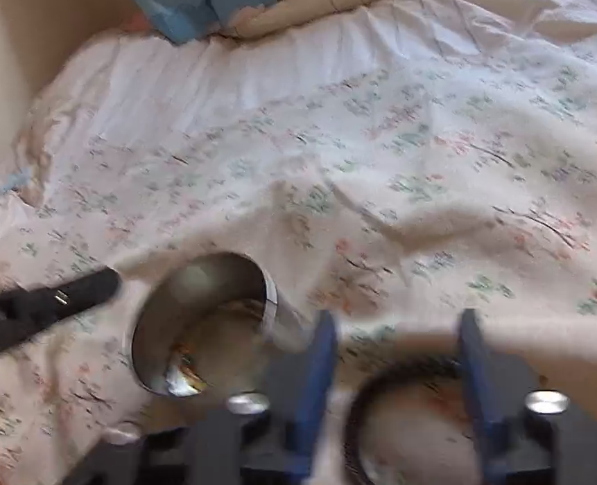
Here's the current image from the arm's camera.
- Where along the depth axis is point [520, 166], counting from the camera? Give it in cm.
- 24.3 centimeters
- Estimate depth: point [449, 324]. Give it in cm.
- 17.8 centimeters
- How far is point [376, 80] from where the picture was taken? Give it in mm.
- 458 millimeters
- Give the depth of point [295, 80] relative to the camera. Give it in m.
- 0.582 meters
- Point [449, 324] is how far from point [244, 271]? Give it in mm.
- 128 millimeters
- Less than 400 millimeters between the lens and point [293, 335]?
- yes
